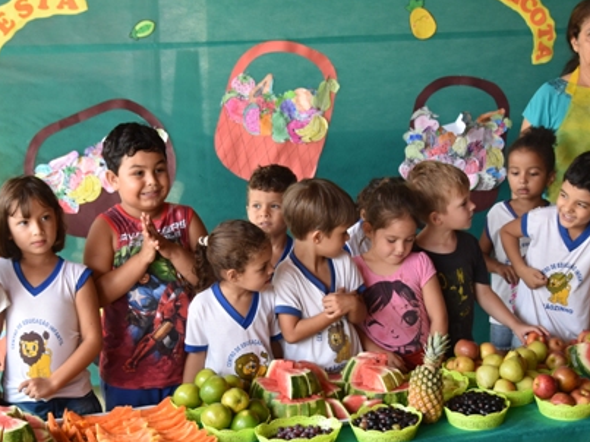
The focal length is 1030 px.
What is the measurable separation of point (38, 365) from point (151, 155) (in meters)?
0.84

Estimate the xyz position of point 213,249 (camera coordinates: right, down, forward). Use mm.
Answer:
(-280, 98, 3526)

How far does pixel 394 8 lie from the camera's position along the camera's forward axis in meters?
6.08

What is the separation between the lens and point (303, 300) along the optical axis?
3750 mm

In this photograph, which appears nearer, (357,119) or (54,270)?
(54,270)

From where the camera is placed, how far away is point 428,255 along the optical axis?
4.06m

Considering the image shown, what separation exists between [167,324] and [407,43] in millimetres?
2867

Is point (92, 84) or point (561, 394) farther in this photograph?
point (92, 84)

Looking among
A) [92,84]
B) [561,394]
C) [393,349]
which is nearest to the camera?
[561,394]

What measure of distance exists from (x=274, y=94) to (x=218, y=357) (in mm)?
2600

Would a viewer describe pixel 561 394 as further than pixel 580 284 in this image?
No

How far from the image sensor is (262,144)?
5980mm

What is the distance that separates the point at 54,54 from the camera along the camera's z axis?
5639 mm

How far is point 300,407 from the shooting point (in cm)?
321

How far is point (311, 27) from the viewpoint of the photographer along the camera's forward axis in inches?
235

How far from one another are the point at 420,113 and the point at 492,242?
5.38ft

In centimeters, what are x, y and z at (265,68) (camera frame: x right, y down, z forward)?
(-17, -87, 593)

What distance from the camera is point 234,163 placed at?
235 inches

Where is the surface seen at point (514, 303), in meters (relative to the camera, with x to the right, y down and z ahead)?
(0.95, 0.36, 4.46)

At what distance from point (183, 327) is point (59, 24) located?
236cm

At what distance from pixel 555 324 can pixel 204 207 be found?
2413 millimetres

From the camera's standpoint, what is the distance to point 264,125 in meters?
5.98

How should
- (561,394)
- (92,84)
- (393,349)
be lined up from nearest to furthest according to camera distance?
(561,394) < (393,349) < (92,84)
